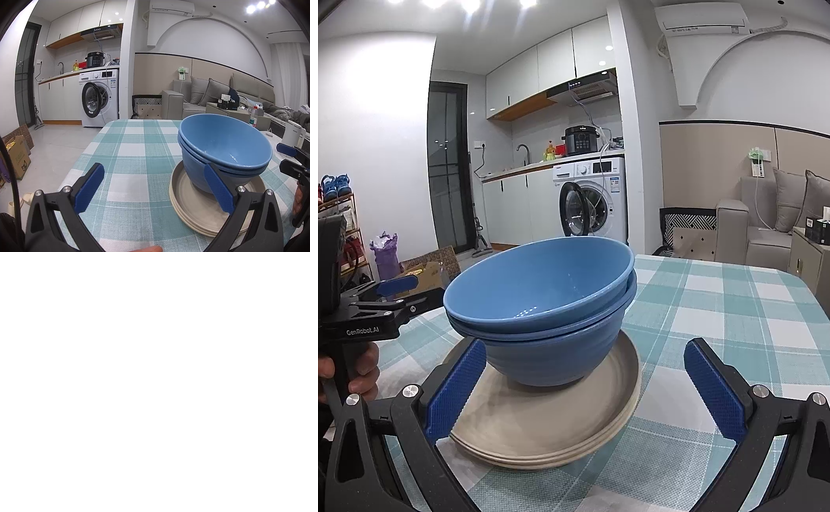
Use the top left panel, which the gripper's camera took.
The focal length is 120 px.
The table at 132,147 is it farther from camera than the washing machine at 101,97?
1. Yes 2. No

2

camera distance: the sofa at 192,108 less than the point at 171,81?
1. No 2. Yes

2

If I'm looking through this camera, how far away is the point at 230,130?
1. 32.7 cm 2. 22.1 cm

2

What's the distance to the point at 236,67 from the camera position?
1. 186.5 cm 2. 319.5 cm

1

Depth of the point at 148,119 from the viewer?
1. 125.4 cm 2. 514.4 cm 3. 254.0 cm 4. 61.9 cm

4

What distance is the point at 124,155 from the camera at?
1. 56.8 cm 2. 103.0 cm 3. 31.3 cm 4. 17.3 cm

3

